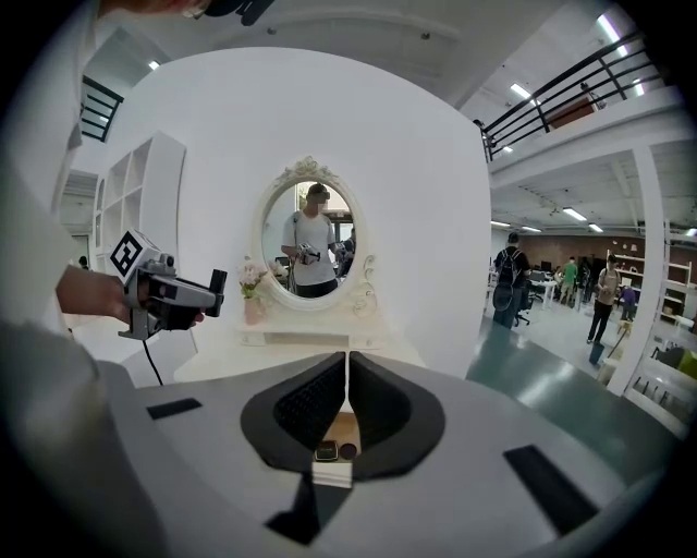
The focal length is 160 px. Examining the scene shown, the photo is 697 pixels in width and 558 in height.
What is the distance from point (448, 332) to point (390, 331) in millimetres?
370

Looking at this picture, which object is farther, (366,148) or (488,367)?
(488,367)

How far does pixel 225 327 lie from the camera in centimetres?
79.1

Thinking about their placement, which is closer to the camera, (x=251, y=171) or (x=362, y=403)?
(x=362, y=403)

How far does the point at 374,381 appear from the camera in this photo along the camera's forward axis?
0.079 meters

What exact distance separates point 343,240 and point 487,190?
896mm

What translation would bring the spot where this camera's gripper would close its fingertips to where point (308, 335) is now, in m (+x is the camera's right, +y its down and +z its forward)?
(-0.179, 0.211, 0.588)

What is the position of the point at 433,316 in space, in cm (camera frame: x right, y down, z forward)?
(44.4, 22.0, 81.5)

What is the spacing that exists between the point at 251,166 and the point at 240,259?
1.559 feet

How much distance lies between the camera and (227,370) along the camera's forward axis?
0.476 metres

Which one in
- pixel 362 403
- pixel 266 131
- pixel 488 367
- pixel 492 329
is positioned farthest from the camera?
pixel 492 329

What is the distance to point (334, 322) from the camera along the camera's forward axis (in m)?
0.748

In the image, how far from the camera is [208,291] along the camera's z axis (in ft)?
0.660

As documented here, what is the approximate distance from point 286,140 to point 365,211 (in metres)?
0.534

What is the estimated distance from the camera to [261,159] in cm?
65.6

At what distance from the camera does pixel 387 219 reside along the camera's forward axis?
721 millimetres

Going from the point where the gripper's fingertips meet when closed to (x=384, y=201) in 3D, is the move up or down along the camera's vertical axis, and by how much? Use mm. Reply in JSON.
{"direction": "up", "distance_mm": 391}

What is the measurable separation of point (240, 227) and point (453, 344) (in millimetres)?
1346

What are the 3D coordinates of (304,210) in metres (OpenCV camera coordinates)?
(-0.217, -0.303, 0.731)

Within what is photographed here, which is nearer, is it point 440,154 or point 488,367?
point 440,154

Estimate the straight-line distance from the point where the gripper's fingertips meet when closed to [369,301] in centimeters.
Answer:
66.3

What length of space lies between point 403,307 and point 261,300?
69.1cm

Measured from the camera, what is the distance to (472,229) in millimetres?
762

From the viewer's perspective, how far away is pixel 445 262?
77.5cm

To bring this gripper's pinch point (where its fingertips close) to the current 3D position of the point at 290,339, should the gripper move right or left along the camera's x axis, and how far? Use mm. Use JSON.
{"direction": "left", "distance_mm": 265}

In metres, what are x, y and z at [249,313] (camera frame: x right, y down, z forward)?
(-0.466, 0.176, 0.686)

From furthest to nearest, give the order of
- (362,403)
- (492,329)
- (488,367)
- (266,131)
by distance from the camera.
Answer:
(492,329)
(488,367)
(266,131)
(362,403)
